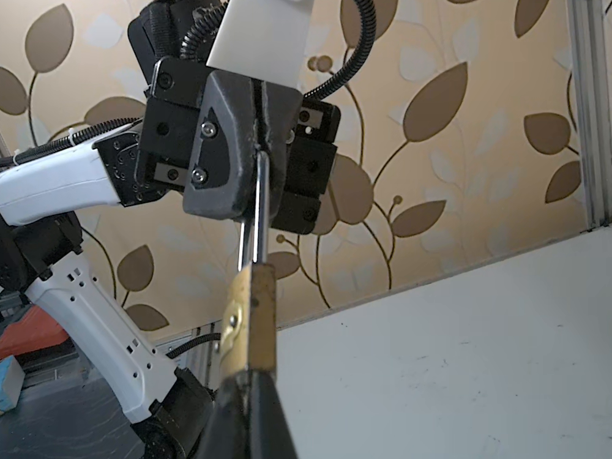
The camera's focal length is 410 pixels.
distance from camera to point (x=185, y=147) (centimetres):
20
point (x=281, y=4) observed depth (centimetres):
19
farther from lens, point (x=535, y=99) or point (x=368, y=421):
point (x=535, y=99)
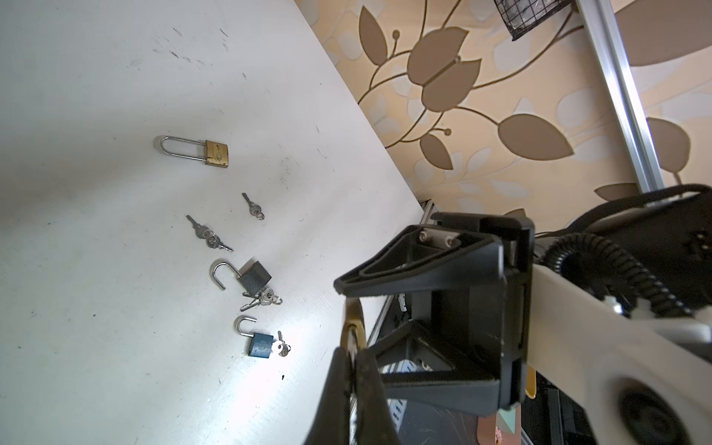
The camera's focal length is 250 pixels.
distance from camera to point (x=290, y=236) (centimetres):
38
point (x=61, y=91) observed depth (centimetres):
25
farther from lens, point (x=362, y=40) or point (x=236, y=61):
point (x=362, y=40)
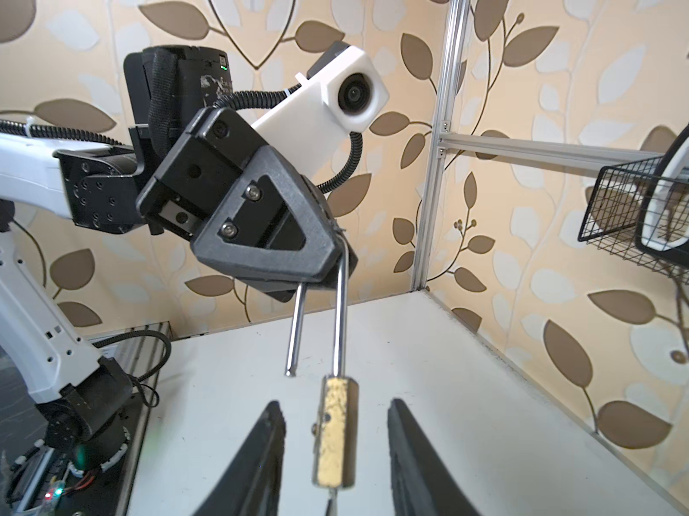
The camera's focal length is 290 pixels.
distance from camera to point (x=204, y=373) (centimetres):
58
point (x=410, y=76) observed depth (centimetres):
72
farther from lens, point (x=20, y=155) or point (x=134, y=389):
point (x=134, y=389)
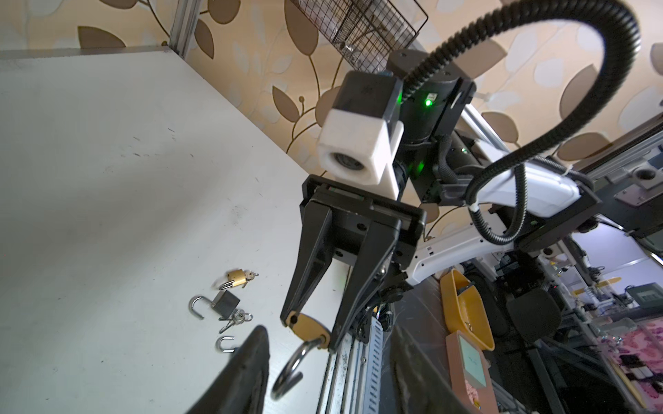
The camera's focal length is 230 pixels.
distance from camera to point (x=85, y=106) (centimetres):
40
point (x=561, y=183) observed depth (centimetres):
31
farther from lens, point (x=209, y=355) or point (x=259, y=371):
point (x=209, y=355)
